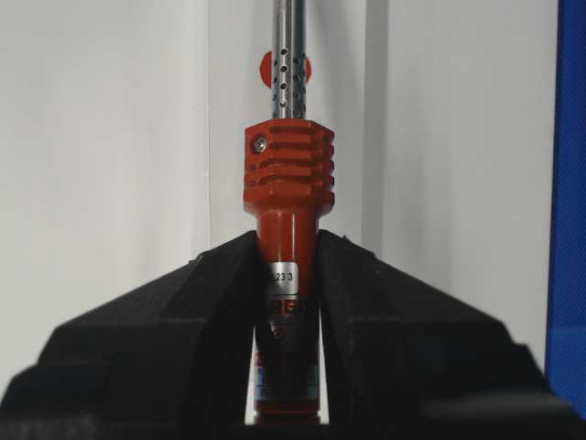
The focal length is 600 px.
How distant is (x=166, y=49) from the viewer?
21.4cm

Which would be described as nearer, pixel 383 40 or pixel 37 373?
pixel 37 373

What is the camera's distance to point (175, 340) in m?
0.076

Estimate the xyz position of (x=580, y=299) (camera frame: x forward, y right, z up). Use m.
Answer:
(0.254, 0.125, -0.030)

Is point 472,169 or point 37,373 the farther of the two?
point 472,169

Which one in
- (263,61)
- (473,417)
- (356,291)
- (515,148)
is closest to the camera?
(473,417)

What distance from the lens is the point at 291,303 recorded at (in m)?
0.145

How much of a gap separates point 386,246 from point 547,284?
0.071m

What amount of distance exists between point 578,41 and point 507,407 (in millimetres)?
217

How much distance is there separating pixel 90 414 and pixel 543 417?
0.164ft

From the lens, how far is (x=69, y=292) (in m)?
0.218

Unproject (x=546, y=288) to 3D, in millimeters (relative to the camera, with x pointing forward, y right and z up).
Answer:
(245, 106, -25)

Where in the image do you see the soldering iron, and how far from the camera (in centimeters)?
(288, 175), 14.7 centimeters

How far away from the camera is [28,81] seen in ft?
0.686

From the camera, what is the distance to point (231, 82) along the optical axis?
215mm

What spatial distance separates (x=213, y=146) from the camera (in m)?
0.216

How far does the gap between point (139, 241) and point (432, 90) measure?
0.125 m

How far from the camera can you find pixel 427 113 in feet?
0.752
